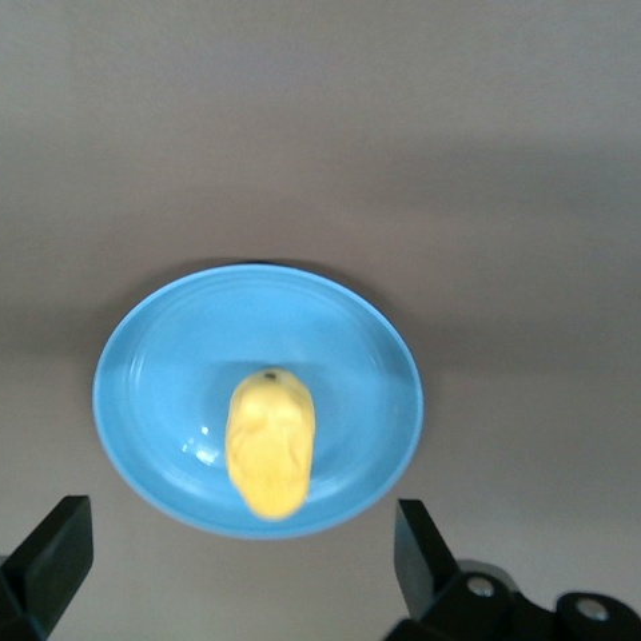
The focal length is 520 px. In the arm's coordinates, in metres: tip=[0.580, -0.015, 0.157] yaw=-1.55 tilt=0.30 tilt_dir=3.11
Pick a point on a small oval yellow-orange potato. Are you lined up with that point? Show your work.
Small oval yellow-orange potato: at (271, 407)
Going straight down, the gripper lands at: (265, 317)
Offset right in the picture ~ 0.004 m
Offset up in the picture ~ -0.037 m
Picture right, in the arm's axes = (cos(yaw), sin(yaw)) = (cos(-1.55), sin(-1.55)) = (0.021, -1.000)
Picture up, in the arm's axes = (-sin(yaw), cos(yaw)) = (1.000, 0.021)
Move = offset right * picture right + offset up * picture up = 0.004 * (0.021, -1.000) + (-0.037) * (1.000, 0.021) = (-0.037, -0.005) m
Target = tip + move = (0.580, -0.015) + (-0.037, -0.005) = (0.543, -0.020) m
Length of the move = sqrt((-0.037)**2 + (-0.005)**2) = 0.037 m
Lined up (within 0.02 m)? 0.037 >= 0.02, so no
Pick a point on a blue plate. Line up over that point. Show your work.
Blue plate: at (221, 323)
Going straight down, the gripper lands at: (265, 317)
Offset right in the picture ~ -0.026 m
Offset up in the picture ~ -0.003 m
Picture right, in the arm's axes = (cos(yaw), sin(yaw)) = (cos(-1.55), sin(-1.55)) = (0.021, -1.000)
Picture up, in the arm's axes = (-sin(yaw), cos(yaw)) = (1.000, 0.021)
Move = offset right * picture right + offset up * picture up = -0.026 * (0.021, -1.000) + (-0.003) * (1.000, 0.021) = (-0.004, 0.026) m
Target = tip + move = (0.580, -0.015) + (-0.004, 0.026) = (0.576, 0.011) m
Length of the move = sqrt((-0.004)**2 + 0.026**2) = 0.026 m
Lined up already (within 0.02 m)? 0.026 >= 0.02, so no
